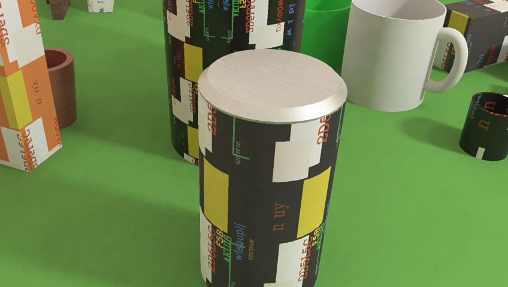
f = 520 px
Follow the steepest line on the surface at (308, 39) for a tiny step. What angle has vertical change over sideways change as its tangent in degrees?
approx. 89 deg
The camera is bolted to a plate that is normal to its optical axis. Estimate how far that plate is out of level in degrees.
approx. 57 deg
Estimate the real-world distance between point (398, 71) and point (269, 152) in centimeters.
approx. 26 cm
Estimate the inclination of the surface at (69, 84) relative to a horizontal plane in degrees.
approx. 85 deg
